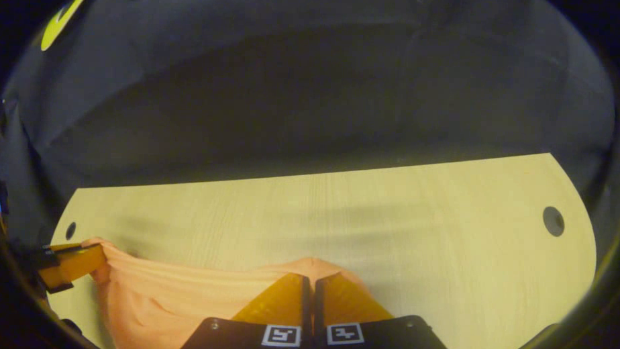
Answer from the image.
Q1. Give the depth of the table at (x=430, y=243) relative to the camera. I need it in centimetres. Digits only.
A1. 18.0

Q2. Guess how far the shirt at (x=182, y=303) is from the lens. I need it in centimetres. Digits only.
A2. 14.9

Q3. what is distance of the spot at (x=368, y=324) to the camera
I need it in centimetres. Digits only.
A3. 6.5

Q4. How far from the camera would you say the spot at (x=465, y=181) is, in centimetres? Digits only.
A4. 23.0

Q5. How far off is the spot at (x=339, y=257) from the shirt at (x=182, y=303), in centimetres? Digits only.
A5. 17.0

